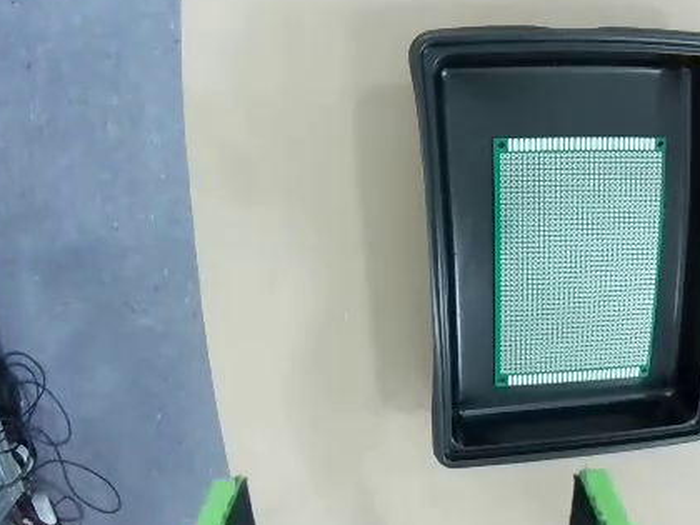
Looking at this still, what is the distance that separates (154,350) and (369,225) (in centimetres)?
116.1

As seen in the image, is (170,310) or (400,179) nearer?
(400,179)

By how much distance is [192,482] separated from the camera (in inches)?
55.65

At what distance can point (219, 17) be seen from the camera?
248 mm

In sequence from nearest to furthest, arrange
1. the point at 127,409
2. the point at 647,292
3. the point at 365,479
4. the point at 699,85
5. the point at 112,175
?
the point at 699,85, the point at 647,292, the point at 365,479, the point at 112,175, the point at 127,409

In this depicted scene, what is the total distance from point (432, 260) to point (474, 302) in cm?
4.7

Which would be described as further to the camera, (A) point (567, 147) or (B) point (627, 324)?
(B) point (627, 324)

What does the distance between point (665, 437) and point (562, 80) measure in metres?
0.175

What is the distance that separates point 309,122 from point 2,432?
1404 mm

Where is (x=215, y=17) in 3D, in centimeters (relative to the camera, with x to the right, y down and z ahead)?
(-6.1, -10.9, 24.8)

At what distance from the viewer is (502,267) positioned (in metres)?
0.266

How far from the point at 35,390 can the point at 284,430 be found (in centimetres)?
135.9

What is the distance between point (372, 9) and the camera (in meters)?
0.242

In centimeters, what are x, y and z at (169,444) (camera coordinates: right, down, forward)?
(-45.2, 43.7, 138.6)

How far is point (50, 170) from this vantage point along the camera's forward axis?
4.006ft

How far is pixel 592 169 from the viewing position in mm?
249

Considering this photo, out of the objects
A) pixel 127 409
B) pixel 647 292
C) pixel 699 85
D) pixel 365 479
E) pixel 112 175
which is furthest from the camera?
pixel 127 409

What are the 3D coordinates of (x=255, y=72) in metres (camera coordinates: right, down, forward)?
(-0.042, -0.083, 0.254)

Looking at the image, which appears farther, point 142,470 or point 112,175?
point 142,470

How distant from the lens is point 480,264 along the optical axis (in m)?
0.266

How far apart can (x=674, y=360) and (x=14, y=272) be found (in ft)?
4.665

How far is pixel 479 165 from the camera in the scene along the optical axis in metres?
0.253

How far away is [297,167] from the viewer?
10.40 inches
